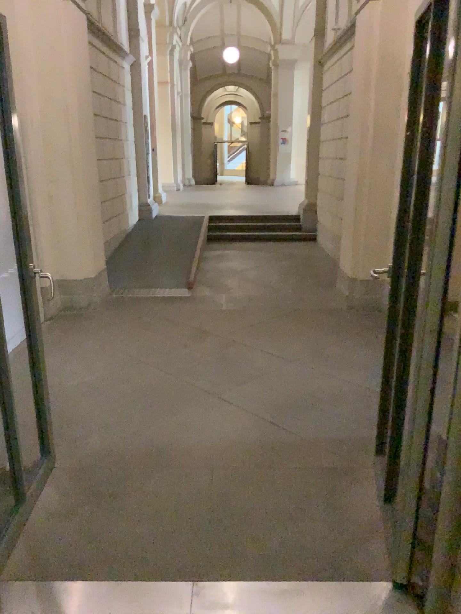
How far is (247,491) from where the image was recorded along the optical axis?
245 centimetres

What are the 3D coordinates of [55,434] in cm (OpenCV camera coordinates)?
(-100, 77, 291)

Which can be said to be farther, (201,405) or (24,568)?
(201,405)

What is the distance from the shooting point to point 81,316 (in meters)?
4.86

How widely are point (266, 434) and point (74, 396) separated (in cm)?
133

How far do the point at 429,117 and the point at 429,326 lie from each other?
769 millimetres

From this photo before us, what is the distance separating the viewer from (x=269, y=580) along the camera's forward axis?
194 cm

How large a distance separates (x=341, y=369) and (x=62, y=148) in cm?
335

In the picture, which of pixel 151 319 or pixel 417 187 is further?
pixel 151 319

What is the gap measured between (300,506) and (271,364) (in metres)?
1.61

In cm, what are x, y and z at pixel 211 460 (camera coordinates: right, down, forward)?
(-10, 85, 269)

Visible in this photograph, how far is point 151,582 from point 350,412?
1.70 m

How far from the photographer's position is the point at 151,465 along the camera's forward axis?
265cm

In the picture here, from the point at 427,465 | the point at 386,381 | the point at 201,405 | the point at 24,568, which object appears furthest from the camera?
the point at 201,405

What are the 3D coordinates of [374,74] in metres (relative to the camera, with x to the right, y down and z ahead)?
(1.42, -2.21, 4.98)

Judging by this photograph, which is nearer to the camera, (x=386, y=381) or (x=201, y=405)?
(x=386, y=381)

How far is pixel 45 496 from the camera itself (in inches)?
94.8

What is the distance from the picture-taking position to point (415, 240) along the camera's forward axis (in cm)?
196

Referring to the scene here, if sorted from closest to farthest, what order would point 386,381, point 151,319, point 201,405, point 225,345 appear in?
point 386,381
point 201,405
point 225,345
point 151,319

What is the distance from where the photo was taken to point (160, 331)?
455 cm

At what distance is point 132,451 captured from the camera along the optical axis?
109 inches

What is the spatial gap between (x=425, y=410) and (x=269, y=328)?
2.92 metres

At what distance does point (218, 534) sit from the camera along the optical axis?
7.12 feet
